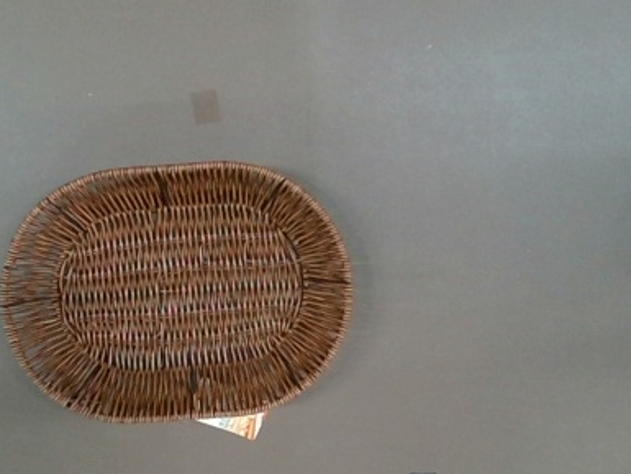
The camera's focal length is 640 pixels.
> Is pixel column 2, row 278 at less than 30 cm from the camera? (yes/no)
no
> At what distance from the camera does pixel column 236, row 376 appear, in centimeters? Round it.
roughly 57 cm
> Let me know the depth of pixel column 372, row 30. Give it in centimeters. Round it.
roughly 57 cm
> Is pixel column 279, row 451 more distant from the camera than 30 cm? (yes/no)
yes
> In this picture, how far from the camera is pixel column 312, row 256, in centimeters? Round it.
roughly 57 cm
